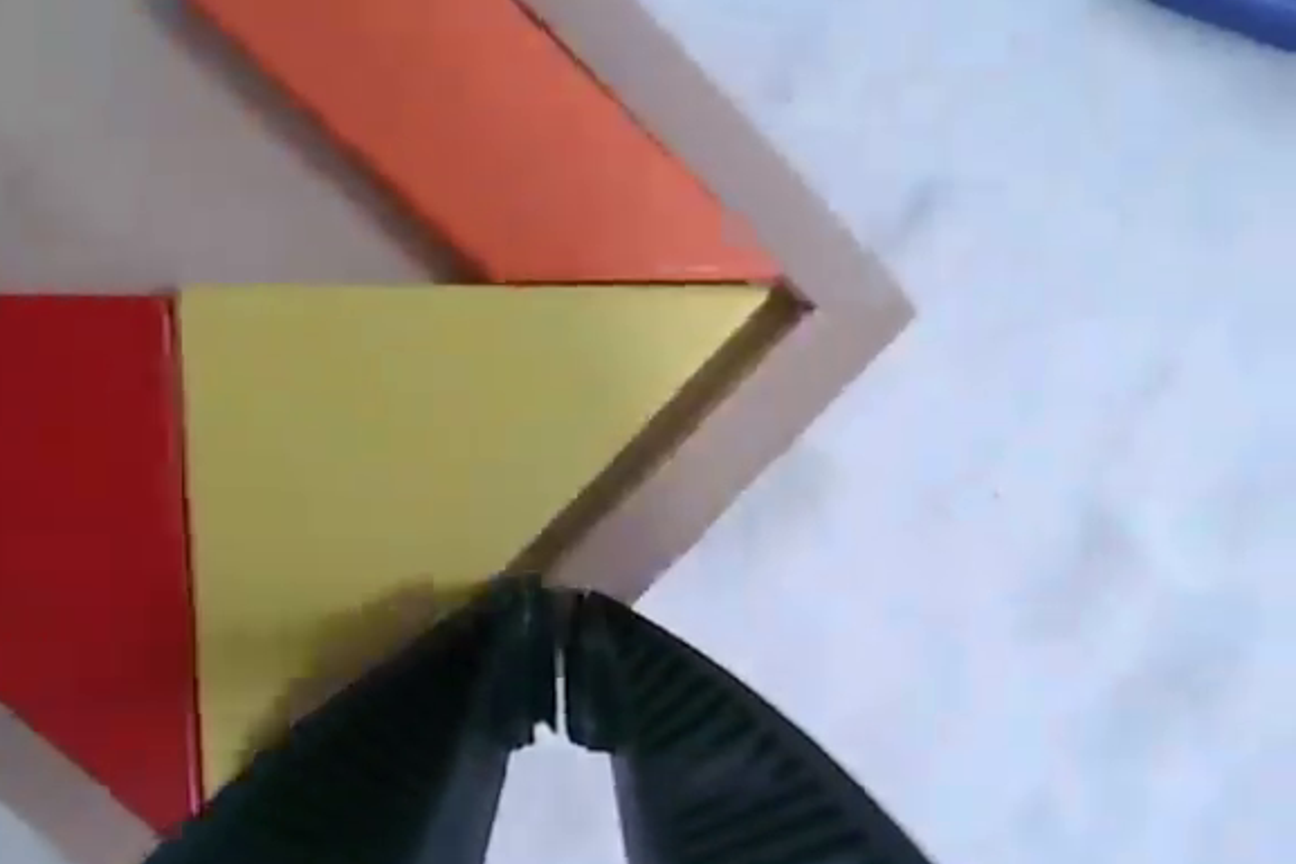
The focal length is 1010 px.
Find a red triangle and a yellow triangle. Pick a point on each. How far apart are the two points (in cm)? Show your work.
Red triangle: pixel (21, 463), depth ≈ 11.5 cm
Yellow triangle: pixel (389, 438), depth ≈ 11.7 cm
Offset across the image ≈ 4.1 cm
Depth offset = 11.7 - 11.5 = 0.2 cm
Straight-line distance = sqrt(offset across the image^2 + depth offset^2) = sqrt(4.1^2 + 0.2^2) = 4.1 cm
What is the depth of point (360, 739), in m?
0.10
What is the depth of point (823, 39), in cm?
12.4
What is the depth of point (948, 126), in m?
0.13
